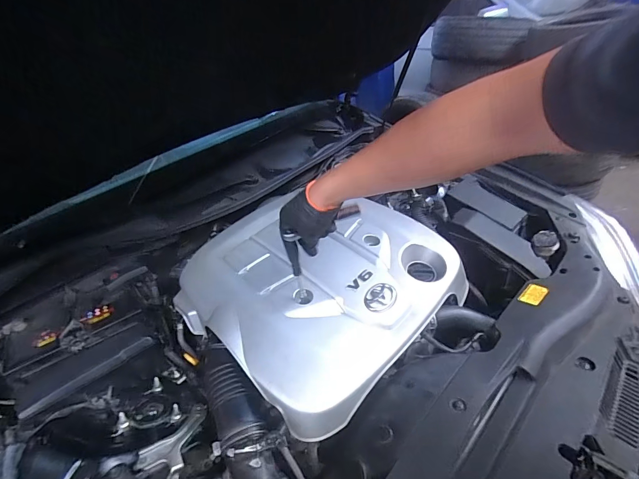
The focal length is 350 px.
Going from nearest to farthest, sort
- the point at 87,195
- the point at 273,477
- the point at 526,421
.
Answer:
the point at 273,477, the point at 526,421, the point at 87,195

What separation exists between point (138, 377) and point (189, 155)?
2.103 ft

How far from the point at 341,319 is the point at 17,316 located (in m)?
0.728

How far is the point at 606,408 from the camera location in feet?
2.209

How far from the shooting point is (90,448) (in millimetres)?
614

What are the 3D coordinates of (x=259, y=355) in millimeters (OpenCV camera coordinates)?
(-114, 220, 670)

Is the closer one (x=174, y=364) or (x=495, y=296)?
(x=174, y=364)

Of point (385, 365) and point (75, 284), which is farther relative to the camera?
point (75, 284)

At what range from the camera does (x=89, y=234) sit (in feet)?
3.009

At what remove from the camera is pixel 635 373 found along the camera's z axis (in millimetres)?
741

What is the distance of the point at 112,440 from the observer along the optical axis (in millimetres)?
642

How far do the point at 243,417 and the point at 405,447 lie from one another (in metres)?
0.287

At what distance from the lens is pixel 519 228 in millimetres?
1033

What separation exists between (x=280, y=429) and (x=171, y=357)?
0.314m

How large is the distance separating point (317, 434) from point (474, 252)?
2.101ft

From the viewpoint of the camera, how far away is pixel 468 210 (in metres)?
1.057

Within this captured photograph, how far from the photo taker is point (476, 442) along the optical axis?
0.608 meters

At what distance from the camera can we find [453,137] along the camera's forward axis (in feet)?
1.283

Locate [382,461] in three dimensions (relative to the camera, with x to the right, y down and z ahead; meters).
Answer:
(0.107, 0.376, 0.595)

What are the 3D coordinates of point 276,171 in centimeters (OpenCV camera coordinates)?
(-14.7, -23.0, 118.8)

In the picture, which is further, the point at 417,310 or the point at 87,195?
the point at 87,195

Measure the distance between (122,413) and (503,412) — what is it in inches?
27.98

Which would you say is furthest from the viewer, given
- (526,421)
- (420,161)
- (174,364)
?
(174,364)
